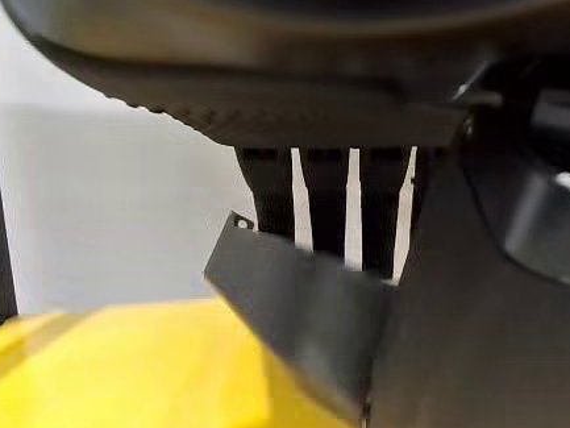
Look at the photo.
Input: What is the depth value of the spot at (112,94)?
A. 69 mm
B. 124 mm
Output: A
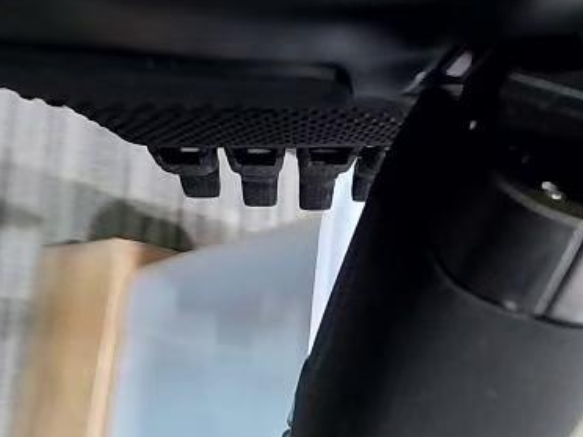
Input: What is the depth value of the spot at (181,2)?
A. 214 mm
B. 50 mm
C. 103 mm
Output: B
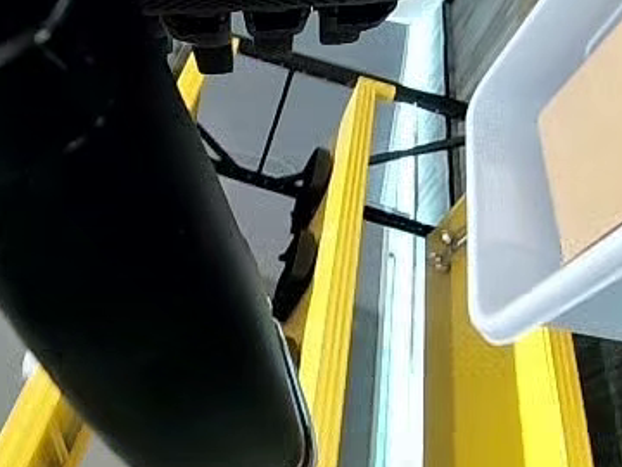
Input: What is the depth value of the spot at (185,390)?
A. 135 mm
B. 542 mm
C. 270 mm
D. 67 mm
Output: D
